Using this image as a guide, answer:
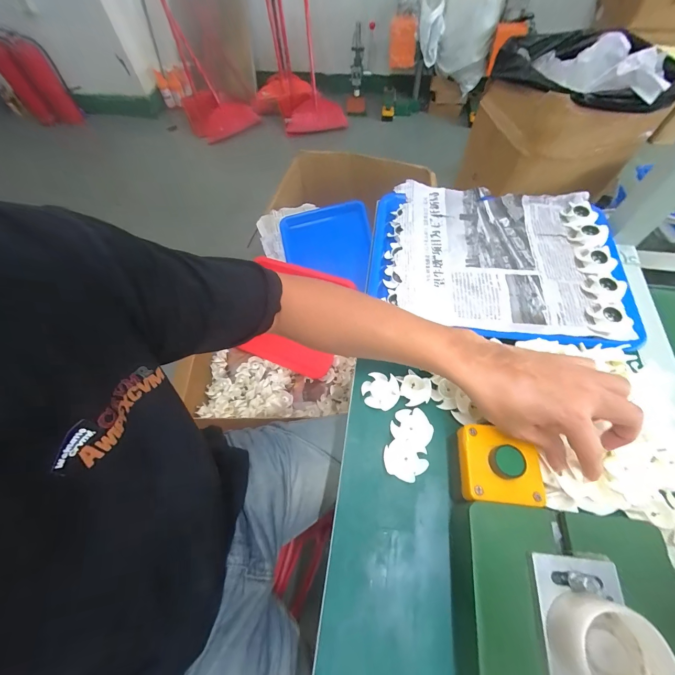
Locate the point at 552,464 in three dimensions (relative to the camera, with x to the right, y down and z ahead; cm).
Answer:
(19.4, 11.5, 29.1)

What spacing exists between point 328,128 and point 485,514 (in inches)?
91.63

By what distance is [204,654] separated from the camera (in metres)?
0.379

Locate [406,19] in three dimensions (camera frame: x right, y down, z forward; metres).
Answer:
(0.372, -1.707, 1.719)

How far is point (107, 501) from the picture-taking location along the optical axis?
0.971 feet

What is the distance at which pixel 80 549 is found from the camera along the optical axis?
28.5cm

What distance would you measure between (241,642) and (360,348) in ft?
1.334

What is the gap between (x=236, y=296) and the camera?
0.306 m

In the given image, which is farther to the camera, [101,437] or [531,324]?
[531,324]

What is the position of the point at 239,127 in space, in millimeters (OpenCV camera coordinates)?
(-666, -1426, 2172)

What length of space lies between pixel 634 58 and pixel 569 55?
19.8 centimetres

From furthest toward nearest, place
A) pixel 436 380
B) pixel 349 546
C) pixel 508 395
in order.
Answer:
pixel 436 380 > pixel 349 546 > pixel 508 395

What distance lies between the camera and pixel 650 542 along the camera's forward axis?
262 mm

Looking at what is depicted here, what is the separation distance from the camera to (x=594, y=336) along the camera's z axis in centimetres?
38.5

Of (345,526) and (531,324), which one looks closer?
(345,526)

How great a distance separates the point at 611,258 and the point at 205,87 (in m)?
2.460

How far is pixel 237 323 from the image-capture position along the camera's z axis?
1.009 feet

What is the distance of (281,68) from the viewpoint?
2.006 m

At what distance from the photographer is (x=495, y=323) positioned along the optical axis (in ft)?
1.333

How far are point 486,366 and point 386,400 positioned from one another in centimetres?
13.8

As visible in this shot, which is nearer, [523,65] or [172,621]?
[172,621]

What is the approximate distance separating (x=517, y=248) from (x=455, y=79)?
2.023 m

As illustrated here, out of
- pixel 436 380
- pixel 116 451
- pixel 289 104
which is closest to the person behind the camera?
pixel 116 451
